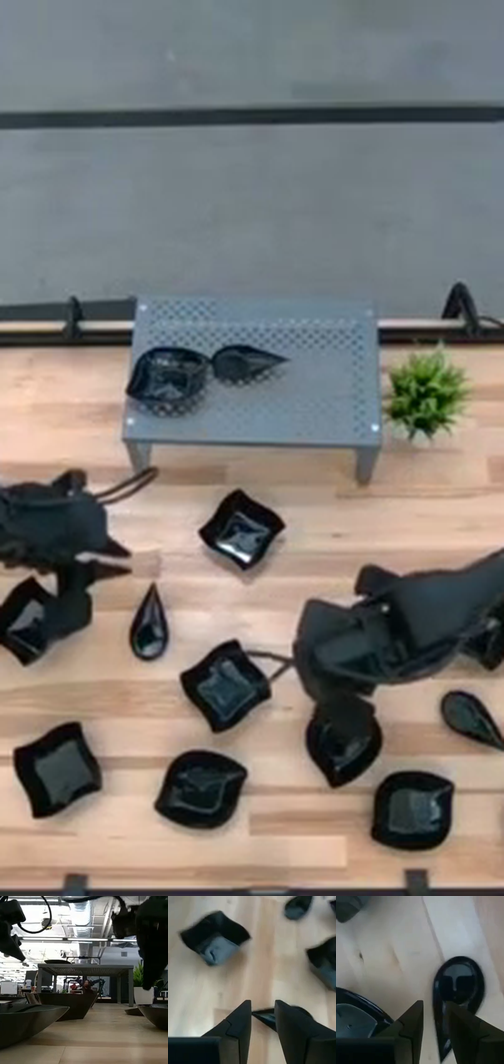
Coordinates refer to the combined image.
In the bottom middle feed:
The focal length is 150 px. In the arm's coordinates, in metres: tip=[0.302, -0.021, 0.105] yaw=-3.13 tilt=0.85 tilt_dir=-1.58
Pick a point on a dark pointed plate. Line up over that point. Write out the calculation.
Dark pointed plate: at (263, 1018)
Where the gripper would land: (256, 1034)
Error right in the image ≈ 0.008 m
Error up in the image ≈ 0.019 m
Image right, in the arm's axes = (cos(yaw), sin(yaw)) = (cos(-3.13), sin(-3.13)) = (-1.000, -0.012)
Image up, in the arm's axes = (-sin(yaw), cos(yaw)) = (0.012, -1.000)
Move = error right × image right + error up × image up = 0.008 × (-1.000, -0.012) + 0.019 × (0.012, -1.000) = (-0.008, -0.019) m
Target = tip + move = (0.302, -0.021) + (-0.008, -0.019) = (0.294, -0.040) m
Distance to move = √((-0.008)² + (-0.019)²) = 0.021 m
Lined up to begin with (within 0.02 m)? 0.021 ≥ 0.02, so no
